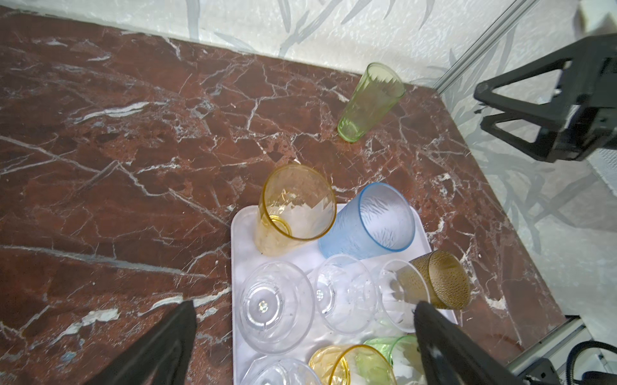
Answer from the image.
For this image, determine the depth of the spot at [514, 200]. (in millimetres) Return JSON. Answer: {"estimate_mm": 641}
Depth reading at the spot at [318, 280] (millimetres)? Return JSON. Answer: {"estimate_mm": 343}
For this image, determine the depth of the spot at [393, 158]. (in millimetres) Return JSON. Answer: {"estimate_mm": 536}
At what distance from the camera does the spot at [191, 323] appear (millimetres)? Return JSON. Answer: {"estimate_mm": 90}
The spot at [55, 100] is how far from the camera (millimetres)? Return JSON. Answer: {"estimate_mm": 318}
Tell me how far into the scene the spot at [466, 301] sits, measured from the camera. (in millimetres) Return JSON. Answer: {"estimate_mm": 311}
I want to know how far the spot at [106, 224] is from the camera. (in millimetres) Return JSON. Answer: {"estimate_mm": 279}
